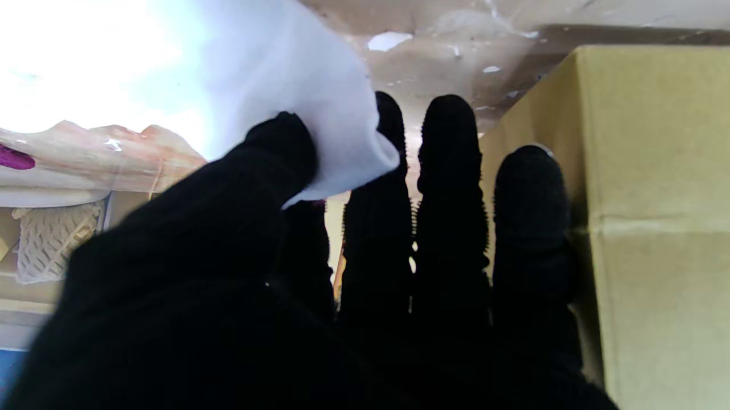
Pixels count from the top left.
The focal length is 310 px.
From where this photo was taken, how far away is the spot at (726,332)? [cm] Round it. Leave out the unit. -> 10
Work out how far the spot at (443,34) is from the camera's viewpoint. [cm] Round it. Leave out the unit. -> 12
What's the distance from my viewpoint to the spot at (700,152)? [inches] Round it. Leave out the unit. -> 4
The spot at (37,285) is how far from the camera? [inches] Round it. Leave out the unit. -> 23
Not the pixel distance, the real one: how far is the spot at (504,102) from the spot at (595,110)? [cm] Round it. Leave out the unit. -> 5
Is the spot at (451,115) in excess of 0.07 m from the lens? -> yep
